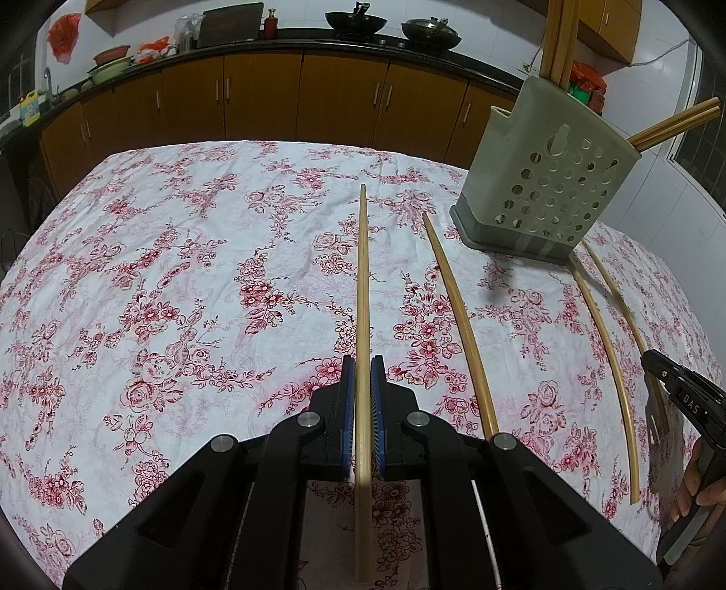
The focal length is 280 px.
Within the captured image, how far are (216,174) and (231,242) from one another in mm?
109

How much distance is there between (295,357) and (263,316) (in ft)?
0.096

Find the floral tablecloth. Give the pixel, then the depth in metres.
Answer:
(182, 272), 0.148 metres

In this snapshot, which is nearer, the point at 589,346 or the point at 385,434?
the point at 385,434

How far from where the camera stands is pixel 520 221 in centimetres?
19.2

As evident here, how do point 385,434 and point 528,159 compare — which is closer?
point 385,434

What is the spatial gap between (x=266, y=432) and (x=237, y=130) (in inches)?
57.46

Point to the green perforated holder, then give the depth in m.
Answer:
(545, 191), 0.166 m

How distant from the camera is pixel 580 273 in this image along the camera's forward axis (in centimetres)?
22.8

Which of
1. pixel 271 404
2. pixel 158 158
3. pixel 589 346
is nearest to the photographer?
pixel 271 404

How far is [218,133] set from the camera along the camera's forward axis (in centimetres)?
111.4

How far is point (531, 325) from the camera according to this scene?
16.8 centimetres

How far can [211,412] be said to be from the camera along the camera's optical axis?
0.104 m

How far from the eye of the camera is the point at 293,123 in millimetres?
1123

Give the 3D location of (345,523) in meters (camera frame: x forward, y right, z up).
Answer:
(0.085, -0.007, -0.093)

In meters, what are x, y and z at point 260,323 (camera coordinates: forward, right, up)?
(0.138, -0.053, -0.015)

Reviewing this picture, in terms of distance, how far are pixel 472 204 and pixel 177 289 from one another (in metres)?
0.218

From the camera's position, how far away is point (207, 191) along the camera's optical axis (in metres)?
0.205

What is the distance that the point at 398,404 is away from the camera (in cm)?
8.5
